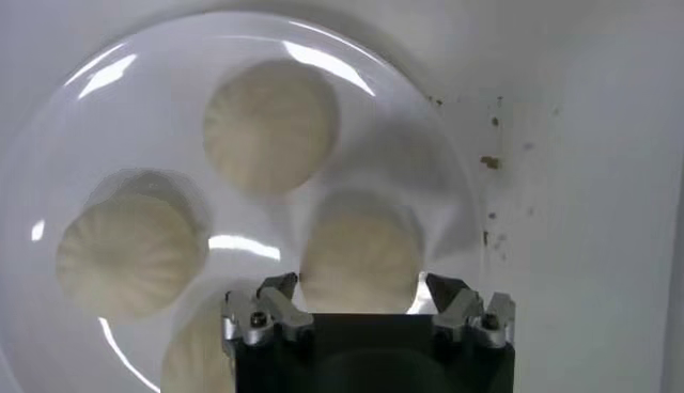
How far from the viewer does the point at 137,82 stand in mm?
220

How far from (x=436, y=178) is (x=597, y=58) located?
0.154 m

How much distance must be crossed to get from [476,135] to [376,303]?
139 mm

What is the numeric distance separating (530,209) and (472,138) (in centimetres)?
6.9

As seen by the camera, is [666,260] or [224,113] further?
[666,260]

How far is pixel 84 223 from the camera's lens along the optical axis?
0.708 feet

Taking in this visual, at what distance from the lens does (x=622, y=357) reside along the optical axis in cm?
26.9

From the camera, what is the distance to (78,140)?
22.3 cm

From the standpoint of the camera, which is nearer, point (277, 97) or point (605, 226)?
point (277, 97)

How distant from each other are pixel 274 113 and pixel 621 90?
254 millimetres

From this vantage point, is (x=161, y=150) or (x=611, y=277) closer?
(x=161, y=150)

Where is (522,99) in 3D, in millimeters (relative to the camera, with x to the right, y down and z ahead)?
(128, -72, 253)

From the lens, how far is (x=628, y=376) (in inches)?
10.62

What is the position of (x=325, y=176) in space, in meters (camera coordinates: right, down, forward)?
(-0.014, -0.015, 0.243)

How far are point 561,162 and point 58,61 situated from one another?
0.360 metres

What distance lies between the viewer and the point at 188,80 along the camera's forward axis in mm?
224

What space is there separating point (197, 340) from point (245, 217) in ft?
0.319

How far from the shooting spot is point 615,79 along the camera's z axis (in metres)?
0.256

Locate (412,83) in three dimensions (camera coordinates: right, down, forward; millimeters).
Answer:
(47, -81, 247)

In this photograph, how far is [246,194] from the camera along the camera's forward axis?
0.241 metres

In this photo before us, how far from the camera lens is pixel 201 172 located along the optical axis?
0.237 m
